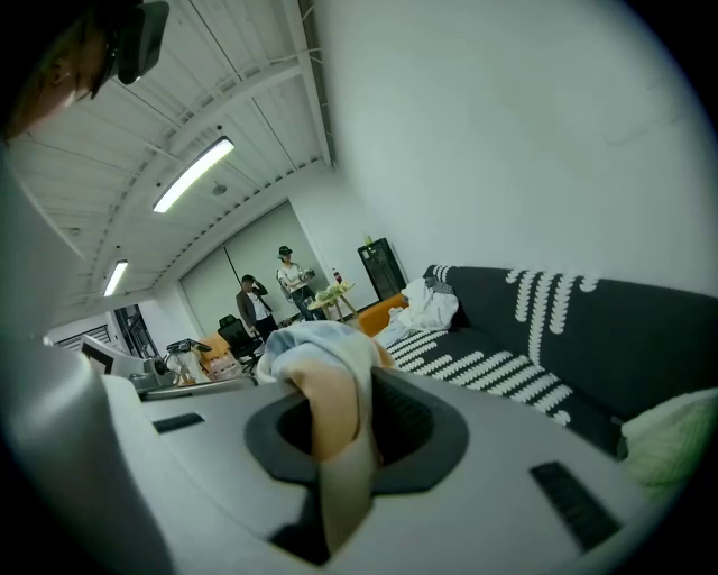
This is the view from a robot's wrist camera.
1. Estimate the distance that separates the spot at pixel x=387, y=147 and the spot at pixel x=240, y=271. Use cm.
246.7 centimetres.
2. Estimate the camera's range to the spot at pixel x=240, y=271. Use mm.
2181 millimetres.
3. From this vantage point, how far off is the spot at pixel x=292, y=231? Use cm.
221.3 centimetres.
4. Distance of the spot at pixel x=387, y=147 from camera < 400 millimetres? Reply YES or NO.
NO.
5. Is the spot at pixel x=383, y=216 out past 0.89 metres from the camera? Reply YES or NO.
YES.
